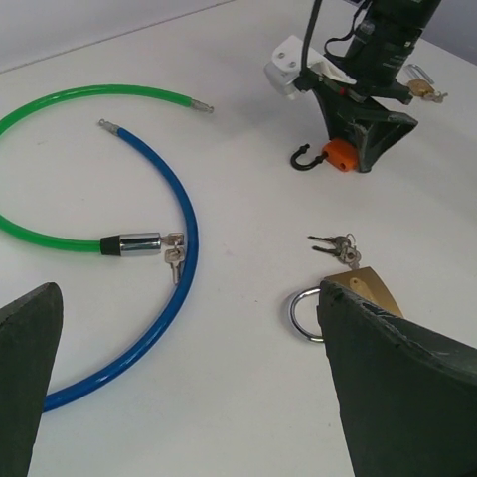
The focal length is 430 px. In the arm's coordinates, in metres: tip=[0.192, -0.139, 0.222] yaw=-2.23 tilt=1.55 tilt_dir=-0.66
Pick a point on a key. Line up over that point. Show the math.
Key: pixel (173, 255)
Going straight down, the gripper lands at: (182, 444)
Error right in the picture ≈ -0.012 m
Error up in the picture ≈ 0.175 m
Picture right, in the arm's axes = (cos(yaw), sin(yaw)) = (cos(-2.23), sin(-2.23)) = (-0.612, -0.790)
Picture up, in the arm's axes = (-sin(yaw), cos(yaw)) = (0.790, -0.612)
Move = error right × picture right + error up × picture up = -0.012 × (-0.612, -0.790) + 0.175 × (0.790, -0.612) = (0.146, -0.098) m
Target = tip + move = (0.192, -0.139) + (0.146, -0.098) = (0.338, -0.237) m
Distance to move = √(0.146² + (-0.098)²) = 0.176 m
Already lined up (within 0.02 m)? 0.176 ≥ 0.02, so no
